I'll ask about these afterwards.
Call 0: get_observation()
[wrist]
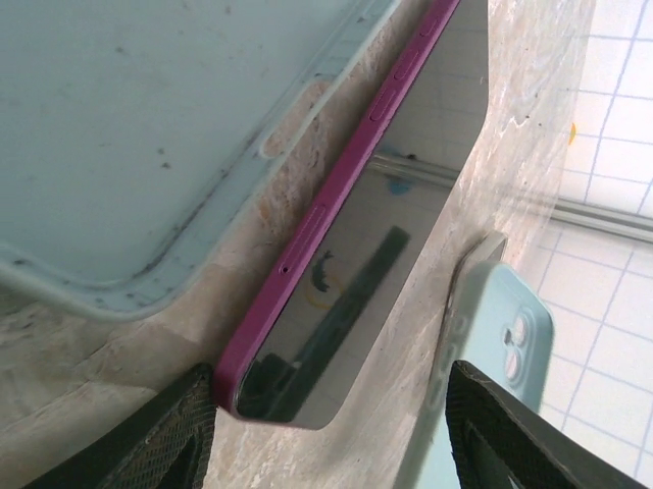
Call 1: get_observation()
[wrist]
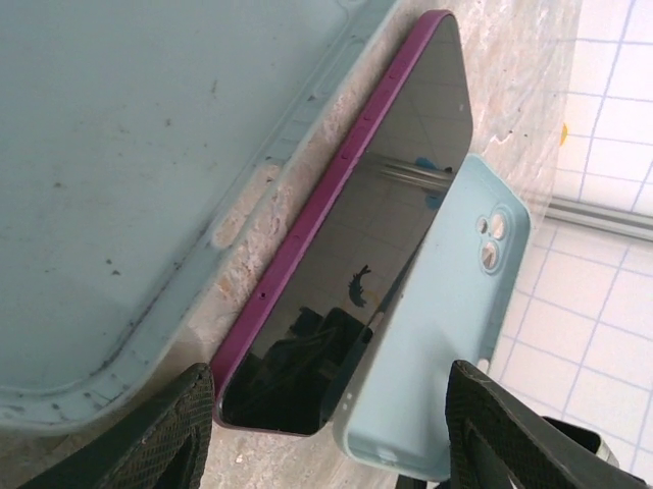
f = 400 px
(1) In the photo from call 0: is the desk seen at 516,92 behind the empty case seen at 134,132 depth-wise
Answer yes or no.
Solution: yes
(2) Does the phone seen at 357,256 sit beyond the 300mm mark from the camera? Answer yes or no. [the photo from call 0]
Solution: no
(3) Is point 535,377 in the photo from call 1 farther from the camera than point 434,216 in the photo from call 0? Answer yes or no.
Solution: yes
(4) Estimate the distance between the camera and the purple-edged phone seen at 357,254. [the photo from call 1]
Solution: 131mm
